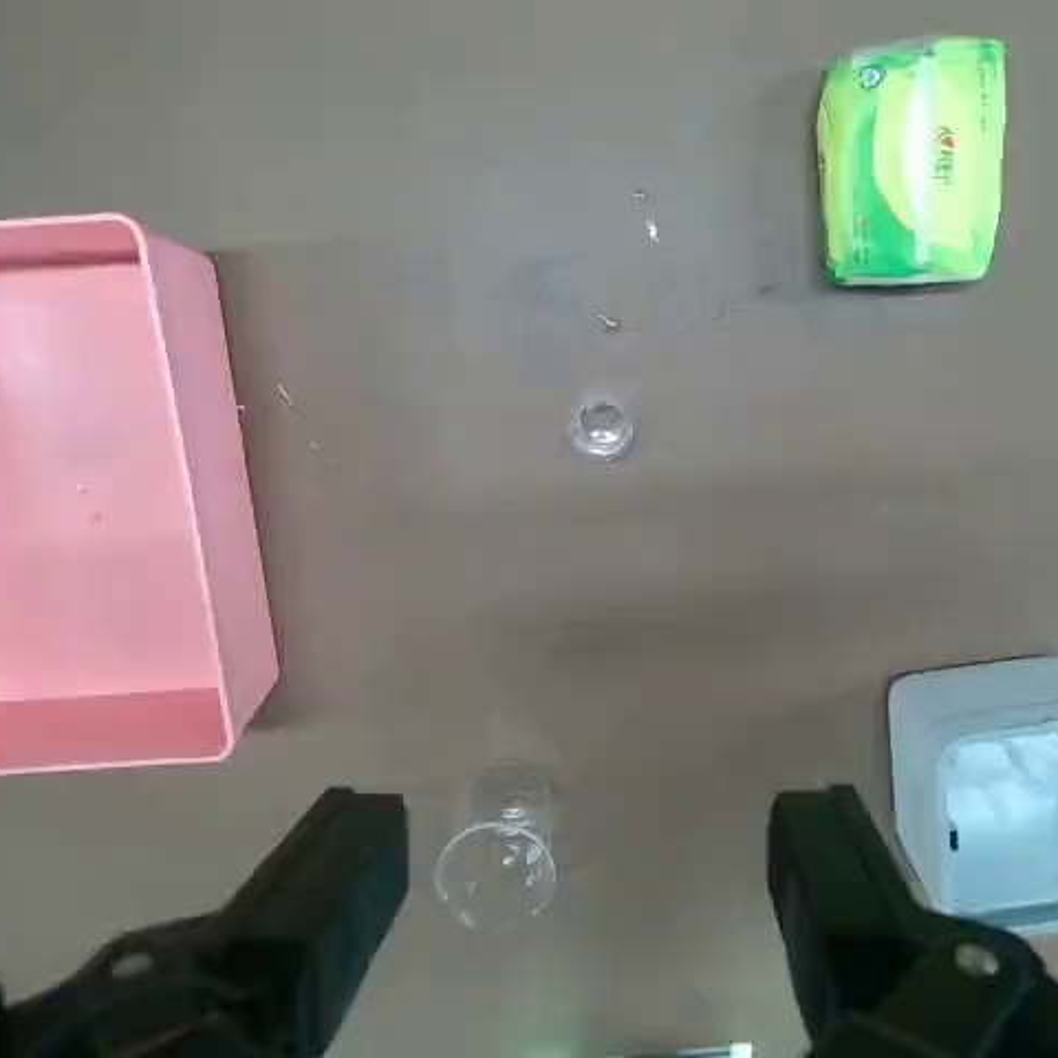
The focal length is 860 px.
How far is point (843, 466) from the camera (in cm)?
59.8
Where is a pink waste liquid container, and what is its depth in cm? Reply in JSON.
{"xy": [67, 510], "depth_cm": 58.6}
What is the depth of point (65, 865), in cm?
64.6
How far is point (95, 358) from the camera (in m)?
0.56
